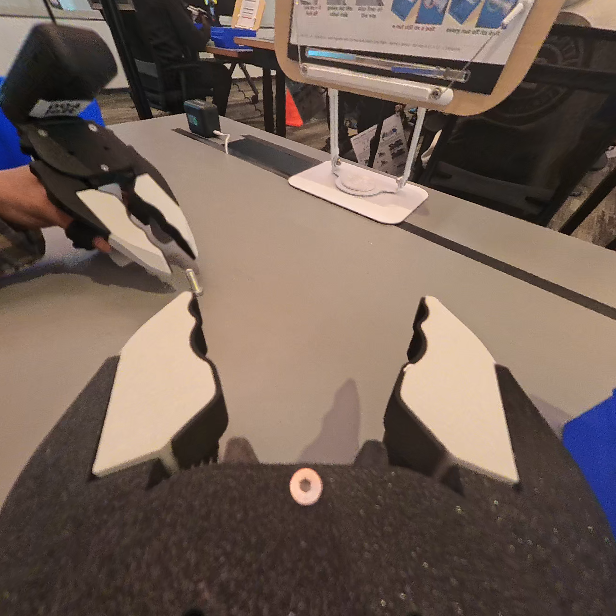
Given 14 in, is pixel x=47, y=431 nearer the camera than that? Yes.
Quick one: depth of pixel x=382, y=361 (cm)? About 24.0 cm.
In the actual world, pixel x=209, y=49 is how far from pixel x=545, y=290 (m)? About 2.736 m.
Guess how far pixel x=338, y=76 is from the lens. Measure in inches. About 13.7 in.
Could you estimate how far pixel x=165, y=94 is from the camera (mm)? About 1991 mm.
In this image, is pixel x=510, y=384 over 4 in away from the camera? No.
